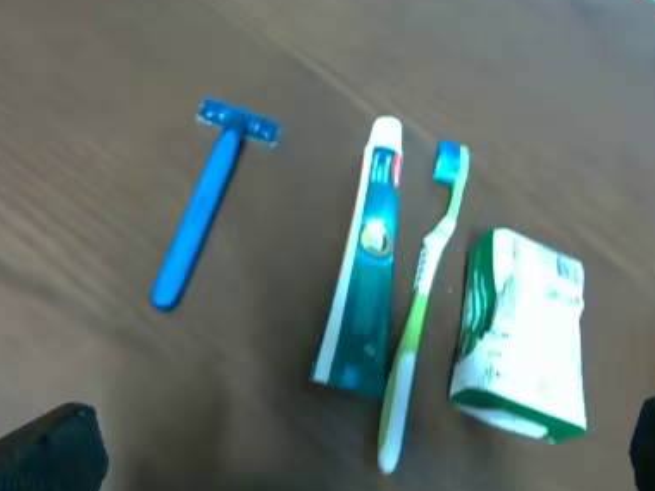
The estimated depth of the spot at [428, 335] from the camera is 26cm.
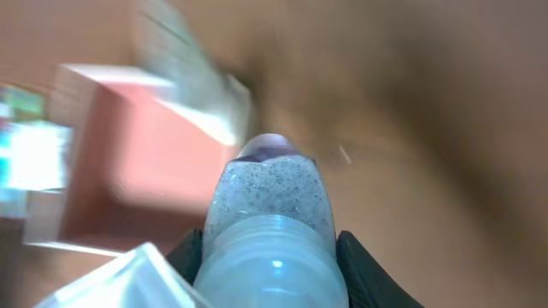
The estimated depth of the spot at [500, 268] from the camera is 33cm.
